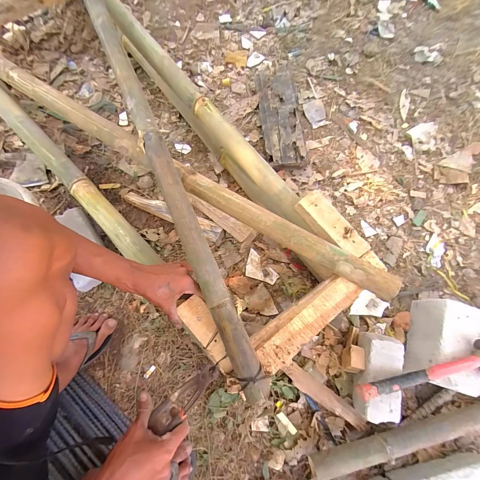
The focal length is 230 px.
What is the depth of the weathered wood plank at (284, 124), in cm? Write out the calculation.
Edge pixels: (273, 71), (290, 167)
Real span ≈ 32.6 cm
Apparent span = √((290 - 273)² + (167 - 71)²) = 97 px
Depth = focal length × real span / apparent span = 230 × 32.6 / 97 = 77.3 cm
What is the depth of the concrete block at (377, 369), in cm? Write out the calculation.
Edge pixels: (380, 334), (375, 424)
Real span ≈ 20.5 cm
Apparent span = √((380 - 375)² + (424 - 334)²) = 90 px
Depth = focal length × real span / apparent span = 230 × 20.5 / 90 = 52.4 cm
